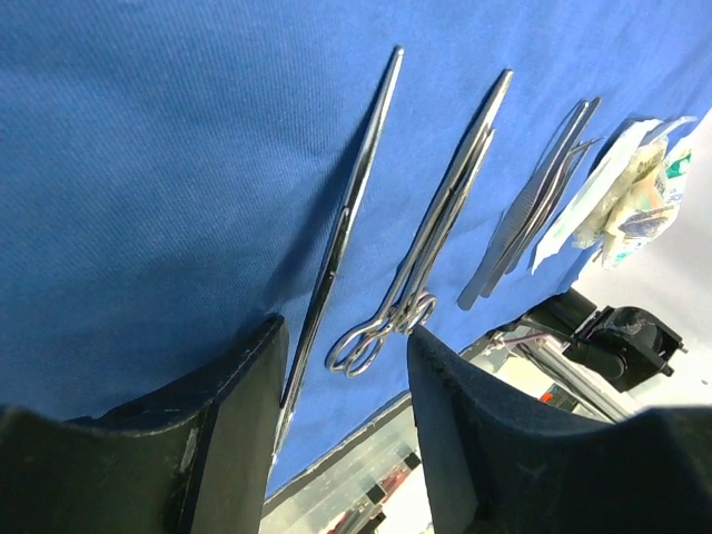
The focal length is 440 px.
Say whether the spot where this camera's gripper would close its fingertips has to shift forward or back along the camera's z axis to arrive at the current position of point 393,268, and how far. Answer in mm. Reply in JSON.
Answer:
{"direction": "forward", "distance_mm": 32}

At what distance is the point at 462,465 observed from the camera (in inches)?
2.85

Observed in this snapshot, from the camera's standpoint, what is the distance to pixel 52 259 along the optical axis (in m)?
0.073

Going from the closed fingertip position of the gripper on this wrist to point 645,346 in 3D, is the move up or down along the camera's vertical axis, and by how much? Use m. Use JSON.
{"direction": "down", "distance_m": 0.063}

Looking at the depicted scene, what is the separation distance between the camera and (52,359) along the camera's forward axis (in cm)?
8.7

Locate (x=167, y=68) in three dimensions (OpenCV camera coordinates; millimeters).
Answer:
(-27, -31, 66)

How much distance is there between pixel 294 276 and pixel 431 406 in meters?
0.055

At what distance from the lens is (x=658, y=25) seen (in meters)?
0.195

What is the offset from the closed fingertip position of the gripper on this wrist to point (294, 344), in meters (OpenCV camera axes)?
(-0.018, 0.009, 0.013)

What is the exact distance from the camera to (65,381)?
0.093 meters

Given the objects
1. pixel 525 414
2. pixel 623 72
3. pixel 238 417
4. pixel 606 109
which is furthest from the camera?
pixel 606 109

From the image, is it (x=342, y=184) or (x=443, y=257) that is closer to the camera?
(x=342, y=184)

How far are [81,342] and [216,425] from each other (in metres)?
0.037

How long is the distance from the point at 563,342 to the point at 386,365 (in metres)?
0.344

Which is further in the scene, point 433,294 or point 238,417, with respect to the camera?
point 433,294

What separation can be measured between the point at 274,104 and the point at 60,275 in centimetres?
5.0

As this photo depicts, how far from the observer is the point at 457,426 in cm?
7.6

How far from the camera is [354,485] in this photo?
0.577 m

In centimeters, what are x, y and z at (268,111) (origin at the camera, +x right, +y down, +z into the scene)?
(-1.5, -3.0, 8.4)

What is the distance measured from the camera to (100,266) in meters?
0.080

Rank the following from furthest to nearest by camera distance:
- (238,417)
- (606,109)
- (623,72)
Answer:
(606,109) → (623,72) → (238,417)

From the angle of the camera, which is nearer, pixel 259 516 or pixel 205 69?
pixel 205 69

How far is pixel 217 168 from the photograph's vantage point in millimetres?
85

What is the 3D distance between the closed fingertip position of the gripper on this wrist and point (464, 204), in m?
0.077

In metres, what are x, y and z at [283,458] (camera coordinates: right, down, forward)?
(-0.035, 0.101, 0.233)

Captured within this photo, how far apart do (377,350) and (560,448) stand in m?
0.180

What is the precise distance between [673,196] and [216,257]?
0.409m
